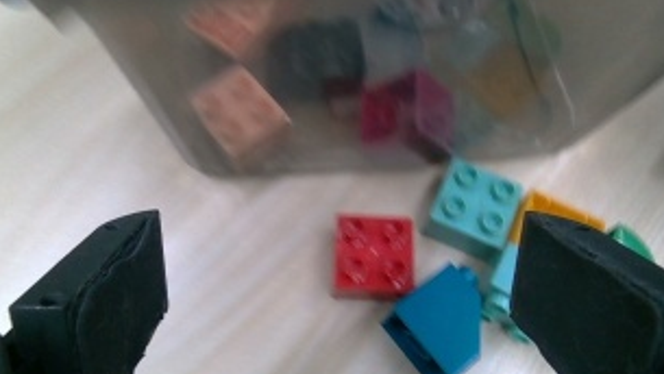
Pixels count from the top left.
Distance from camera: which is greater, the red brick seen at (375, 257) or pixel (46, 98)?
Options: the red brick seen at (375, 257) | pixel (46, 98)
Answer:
pixel (46, 98)
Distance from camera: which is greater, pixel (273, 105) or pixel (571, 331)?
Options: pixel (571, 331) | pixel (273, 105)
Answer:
pixel (273, 105)
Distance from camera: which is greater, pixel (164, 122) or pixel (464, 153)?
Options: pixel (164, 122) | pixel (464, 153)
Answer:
pixel (464, 153)
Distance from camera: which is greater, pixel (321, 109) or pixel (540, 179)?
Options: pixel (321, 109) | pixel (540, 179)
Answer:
pixel (540, 179)
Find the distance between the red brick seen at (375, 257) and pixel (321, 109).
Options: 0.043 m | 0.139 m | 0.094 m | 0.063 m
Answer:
0.063 m
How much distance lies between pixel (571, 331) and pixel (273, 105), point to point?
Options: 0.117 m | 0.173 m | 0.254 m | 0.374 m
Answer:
0.117 m
